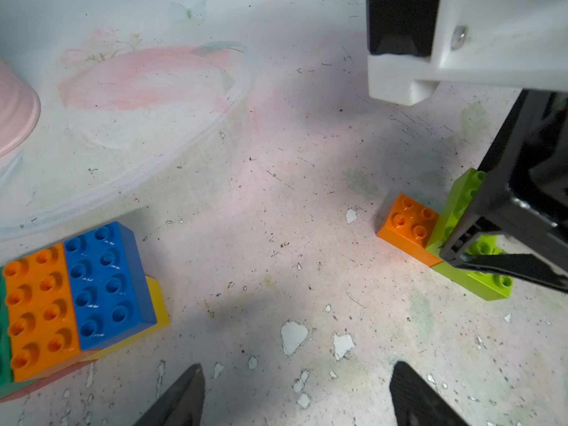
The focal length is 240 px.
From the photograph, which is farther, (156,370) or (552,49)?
(156,370)

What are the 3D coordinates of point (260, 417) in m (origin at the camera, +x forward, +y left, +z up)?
(0.149, 0.014, -0.122)

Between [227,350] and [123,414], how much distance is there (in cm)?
7.1

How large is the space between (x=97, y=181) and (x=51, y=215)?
0.132ft

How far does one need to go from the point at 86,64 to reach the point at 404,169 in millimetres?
327

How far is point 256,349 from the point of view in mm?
164

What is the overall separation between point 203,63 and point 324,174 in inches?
6.77

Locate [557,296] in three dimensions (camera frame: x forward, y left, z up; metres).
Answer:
(0.173, -0.213, -0.061)

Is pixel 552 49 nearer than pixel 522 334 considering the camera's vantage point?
Yes

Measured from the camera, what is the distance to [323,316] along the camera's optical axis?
17.1 centimetres

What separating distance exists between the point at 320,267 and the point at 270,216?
55 mm

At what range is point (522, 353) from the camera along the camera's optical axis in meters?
0.159

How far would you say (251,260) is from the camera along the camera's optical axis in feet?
0.616

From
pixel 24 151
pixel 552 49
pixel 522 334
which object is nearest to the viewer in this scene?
pixel 552 49

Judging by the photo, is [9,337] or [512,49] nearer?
[512,49]

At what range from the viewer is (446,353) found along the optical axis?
0.160 m

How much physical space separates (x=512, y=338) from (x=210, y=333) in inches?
8.59

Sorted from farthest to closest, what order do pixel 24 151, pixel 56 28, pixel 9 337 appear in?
pixel 56 28
pixel 24 151
pixel 9 337

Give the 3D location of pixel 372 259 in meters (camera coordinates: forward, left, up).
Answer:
(0.186, -0.070, -0.035)

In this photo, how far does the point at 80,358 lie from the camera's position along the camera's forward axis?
0.467ft

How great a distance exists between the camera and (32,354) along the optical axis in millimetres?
129

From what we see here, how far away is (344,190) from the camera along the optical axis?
0.686 feet

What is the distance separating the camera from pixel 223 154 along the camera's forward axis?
0.736 feet
